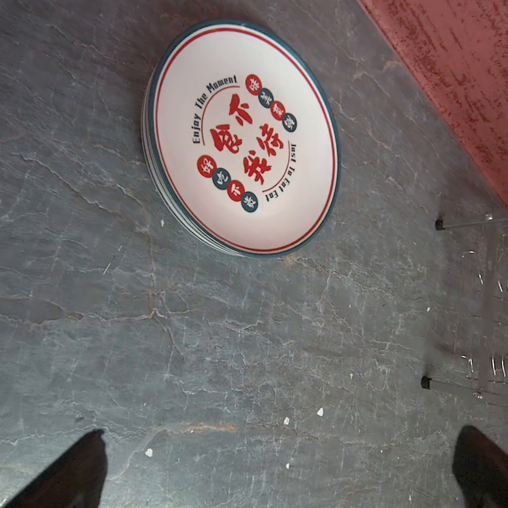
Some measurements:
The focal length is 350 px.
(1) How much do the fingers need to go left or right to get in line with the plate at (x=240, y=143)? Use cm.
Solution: left by 3.7 cm
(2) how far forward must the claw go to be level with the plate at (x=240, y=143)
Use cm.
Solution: approximately 27.1 cm
